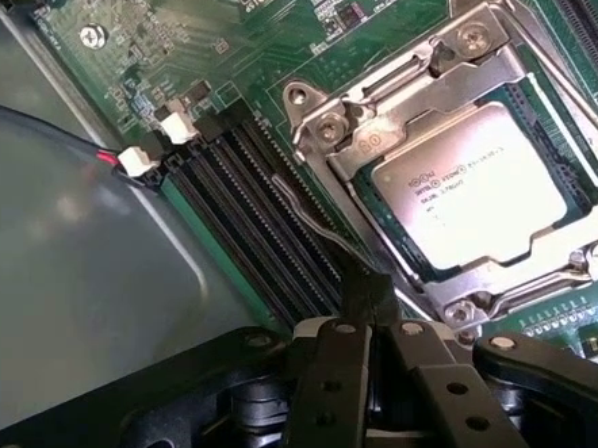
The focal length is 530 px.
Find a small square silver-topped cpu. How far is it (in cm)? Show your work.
Pixel: (468, 188)
Edges: (430, 130), (515, 258)
Apparent size = sqrt((515 - 430)^2 + (258 - 130)^2) = 154 px
Real size ≈ 4.5 cm
Depth = focal length * real size / apparent size = 530 * 4.5 / 154 = 15.5 cm
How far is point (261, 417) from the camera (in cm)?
10.1
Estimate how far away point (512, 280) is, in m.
0.15
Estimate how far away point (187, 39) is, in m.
0.16
